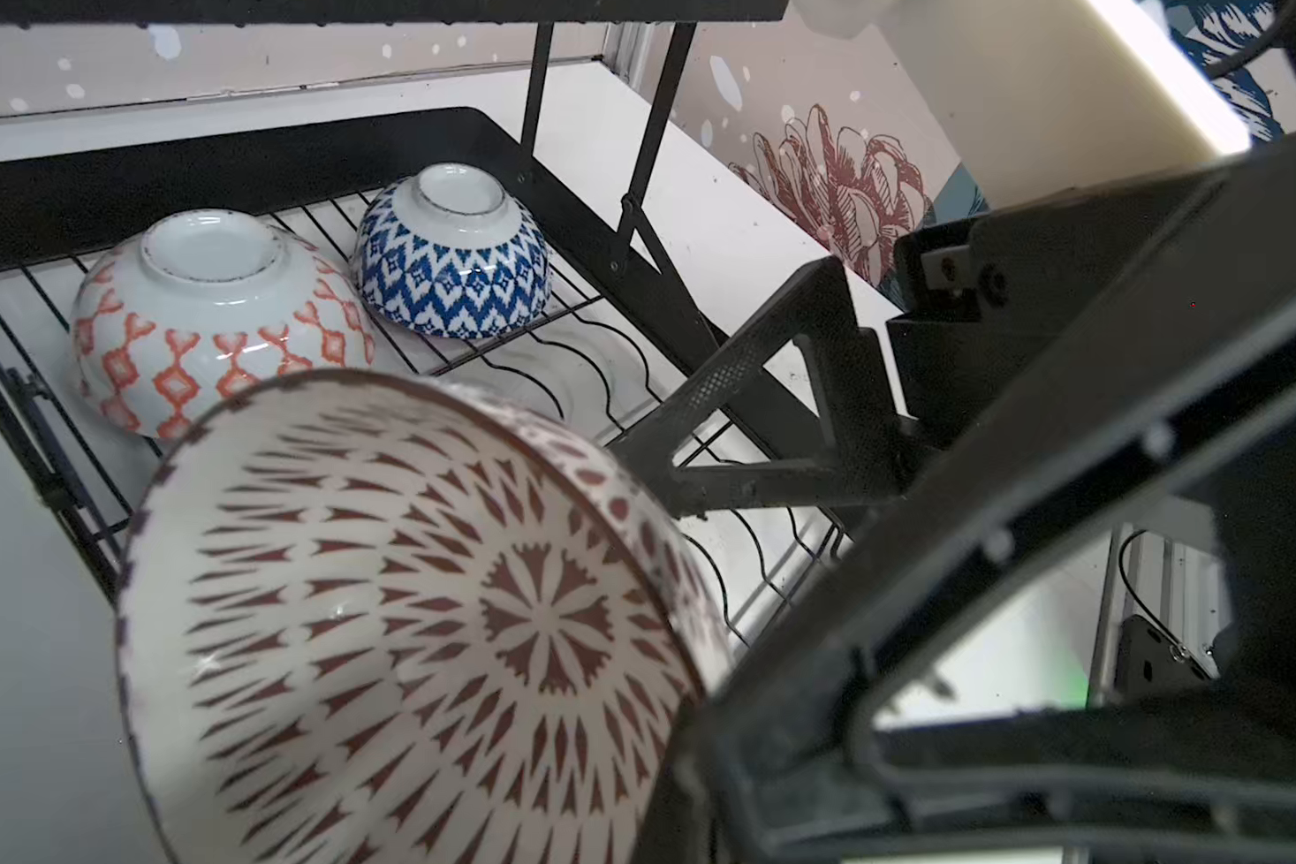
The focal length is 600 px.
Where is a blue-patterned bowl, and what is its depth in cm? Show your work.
Location: (453, 262)
Endpoints: (444, 338), (465, 164)
Span in pixels = √((465 - 444)² + (338 - 164)²) = 175 px
Real span ≈ 10.0 cm
Distance = focal length × real span / span in pixels = 600 × 10.0 / 175 = 34.3 cm
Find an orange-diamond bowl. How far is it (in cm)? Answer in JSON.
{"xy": [211, 317], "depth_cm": 25.2}
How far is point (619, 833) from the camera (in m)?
0.115
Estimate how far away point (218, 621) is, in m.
0.110
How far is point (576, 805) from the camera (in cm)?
12.0
